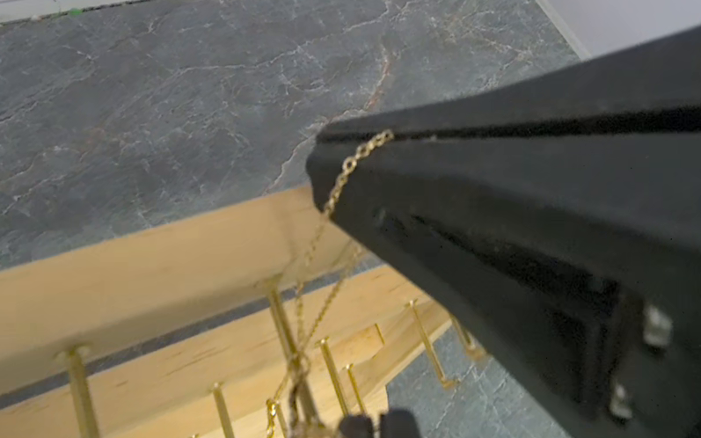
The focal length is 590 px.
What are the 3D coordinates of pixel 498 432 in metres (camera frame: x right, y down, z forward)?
(0.099, 0.129, 0.423)

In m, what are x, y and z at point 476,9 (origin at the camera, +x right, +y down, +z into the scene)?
(0.134, -0.210, 0.601)

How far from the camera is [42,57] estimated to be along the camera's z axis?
1.433 feet

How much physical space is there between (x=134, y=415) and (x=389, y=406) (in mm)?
234

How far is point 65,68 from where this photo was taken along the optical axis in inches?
17.29

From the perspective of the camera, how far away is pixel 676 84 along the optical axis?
78mm

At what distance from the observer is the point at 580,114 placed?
0.083 metres

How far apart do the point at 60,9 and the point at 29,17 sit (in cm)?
2.3

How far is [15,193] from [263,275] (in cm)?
33.1

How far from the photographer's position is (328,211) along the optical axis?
12.4 cm

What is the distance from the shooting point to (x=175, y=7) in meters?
0.490

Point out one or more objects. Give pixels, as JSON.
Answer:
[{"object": "necklace", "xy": [338, 189]}]

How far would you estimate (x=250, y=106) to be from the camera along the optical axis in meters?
0.472

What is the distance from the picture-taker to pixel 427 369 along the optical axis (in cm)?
42.4
